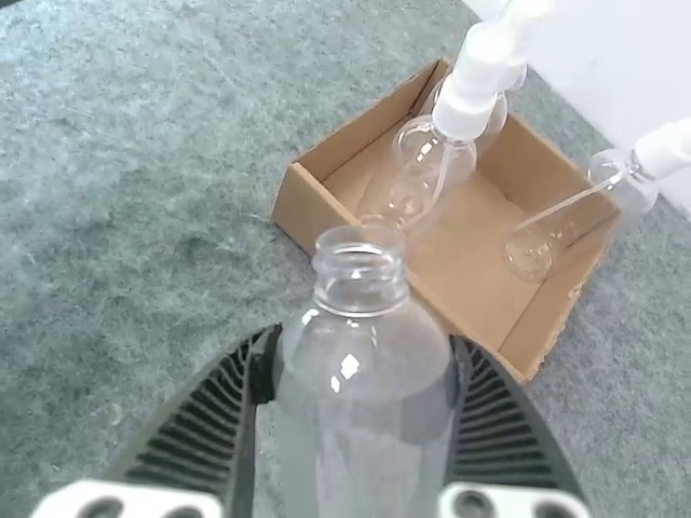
Along the camera's viewing axis, the point at (103, 440) is 23.6 centimetres out.
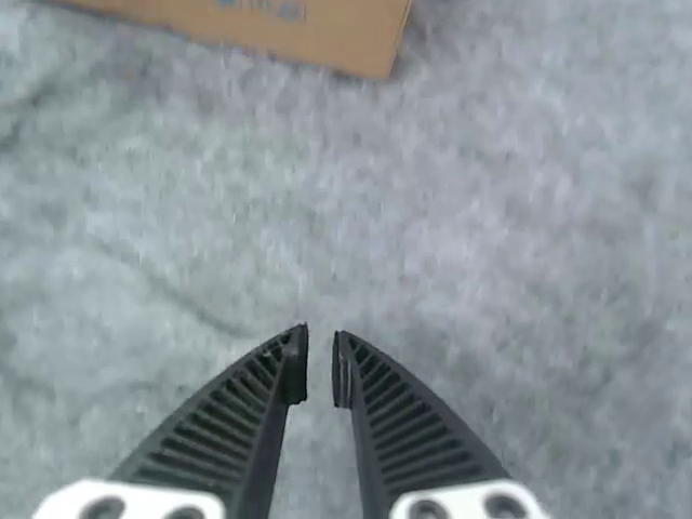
Along the camera's viewing axis, the point at (319, 211) is 19.6 centimetres out.
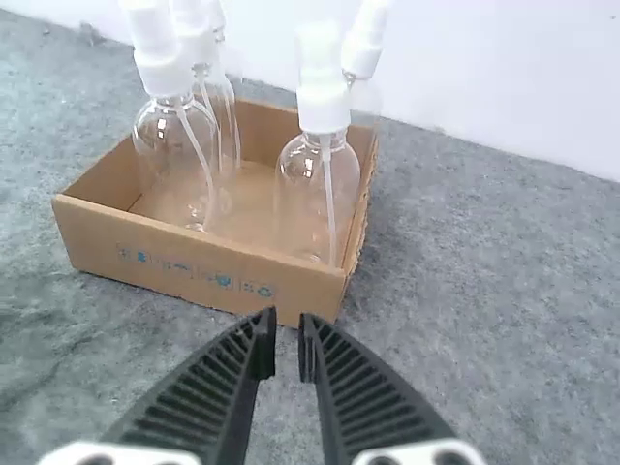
Along the camera's viewing axis, the point at (471, 317) is 30.5 centimetres out.
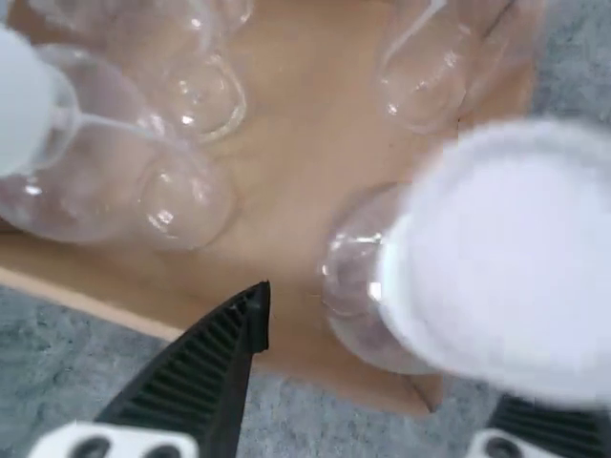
Along the camera's viewing axis, the point at (24, 352) is 19.9 centimetres out.
